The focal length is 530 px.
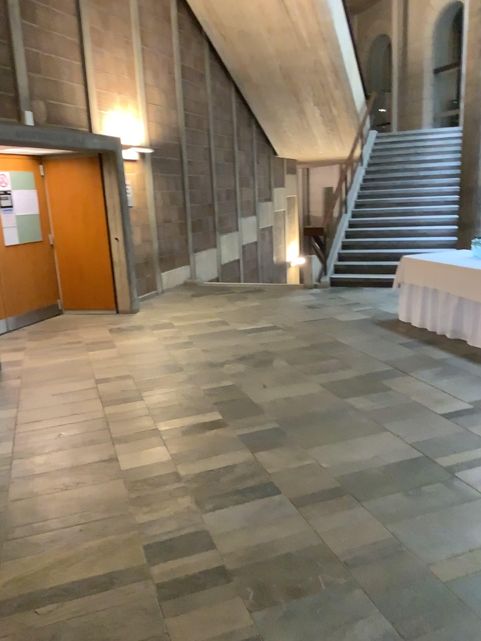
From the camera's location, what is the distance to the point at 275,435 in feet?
11.2

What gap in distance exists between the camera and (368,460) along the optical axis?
3041 mm

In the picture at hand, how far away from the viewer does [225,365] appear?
484 centimetres

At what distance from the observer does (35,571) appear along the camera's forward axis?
2281 millimetres

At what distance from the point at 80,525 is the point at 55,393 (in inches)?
76.5

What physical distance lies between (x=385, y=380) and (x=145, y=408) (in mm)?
1909

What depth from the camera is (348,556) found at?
7.46 ft

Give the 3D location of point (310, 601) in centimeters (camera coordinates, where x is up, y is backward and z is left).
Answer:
(-108, -204, -26)

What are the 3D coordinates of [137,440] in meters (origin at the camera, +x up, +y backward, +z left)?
(-0.78, -3.43, 0.66)

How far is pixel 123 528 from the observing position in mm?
2537

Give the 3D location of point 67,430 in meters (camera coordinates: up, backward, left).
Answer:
(-0.76, -3.62, 1.18)

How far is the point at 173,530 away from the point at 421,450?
1525 millimetres

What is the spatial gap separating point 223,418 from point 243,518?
1184 mm

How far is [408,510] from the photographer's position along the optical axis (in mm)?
2562

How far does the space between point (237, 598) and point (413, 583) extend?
2.27 ft

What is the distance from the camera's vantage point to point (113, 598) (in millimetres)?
2098

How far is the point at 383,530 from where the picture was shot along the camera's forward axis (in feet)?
7.96
